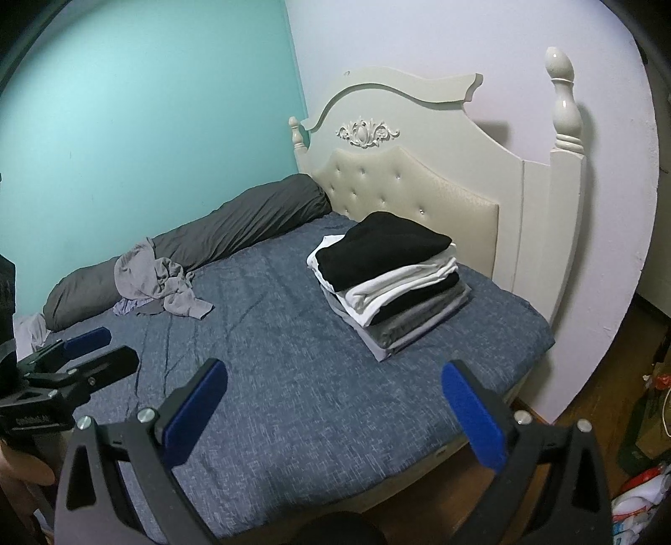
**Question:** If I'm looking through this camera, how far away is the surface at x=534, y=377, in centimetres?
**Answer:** Roughly 65 cm.

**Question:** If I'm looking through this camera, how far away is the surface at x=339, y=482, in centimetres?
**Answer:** Roughly 31 cm.

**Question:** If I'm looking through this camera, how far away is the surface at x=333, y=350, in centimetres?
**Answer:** Roughly 56 cm.

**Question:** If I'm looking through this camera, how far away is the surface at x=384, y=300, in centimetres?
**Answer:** Roughly 45 cm.

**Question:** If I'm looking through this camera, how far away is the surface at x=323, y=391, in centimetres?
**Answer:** Roughly 47 cm.

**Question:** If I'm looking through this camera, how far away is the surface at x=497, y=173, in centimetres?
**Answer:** Roughly 45 cm.

